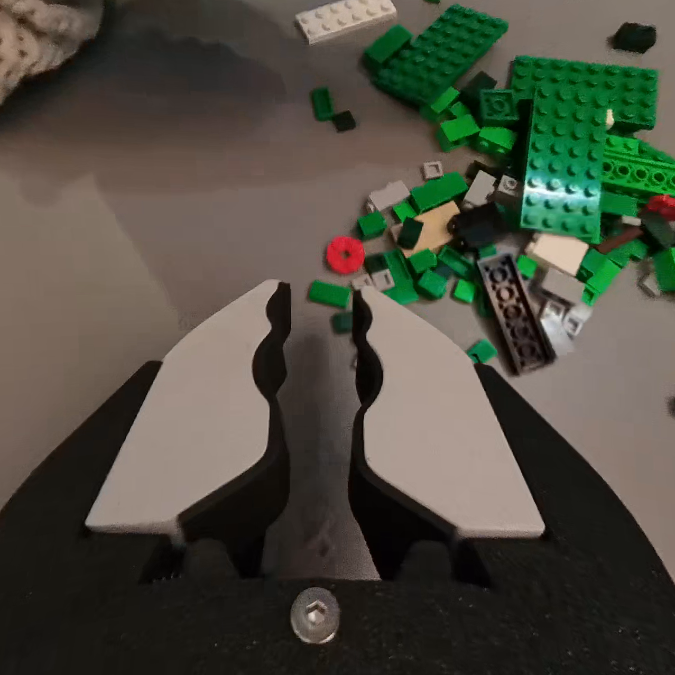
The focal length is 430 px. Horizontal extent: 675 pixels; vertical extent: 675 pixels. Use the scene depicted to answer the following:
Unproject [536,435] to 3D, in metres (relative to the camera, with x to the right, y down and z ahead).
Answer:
(0.036, 0.018, 0.080)

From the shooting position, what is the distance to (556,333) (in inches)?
6.76

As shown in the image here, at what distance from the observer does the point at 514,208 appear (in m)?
0.189

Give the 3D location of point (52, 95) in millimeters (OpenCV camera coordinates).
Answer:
(-130, -110, 184)

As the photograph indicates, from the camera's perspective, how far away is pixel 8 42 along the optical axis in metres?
0.146

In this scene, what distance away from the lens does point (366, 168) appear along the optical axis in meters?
0.190

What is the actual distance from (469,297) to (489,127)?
8.0cm

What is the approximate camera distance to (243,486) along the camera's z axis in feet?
0.223

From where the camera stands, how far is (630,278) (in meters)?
0.189

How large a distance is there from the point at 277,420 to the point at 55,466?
37 mm

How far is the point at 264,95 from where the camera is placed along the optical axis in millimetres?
194

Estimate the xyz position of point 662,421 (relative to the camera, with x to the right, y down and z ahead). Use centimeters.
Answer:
(12.8, 3.3, 17.7)

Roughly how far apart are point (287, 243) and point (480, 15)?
0.150 m

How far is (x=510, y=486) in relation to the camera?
7.1cm

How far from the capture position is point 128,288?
168 mm
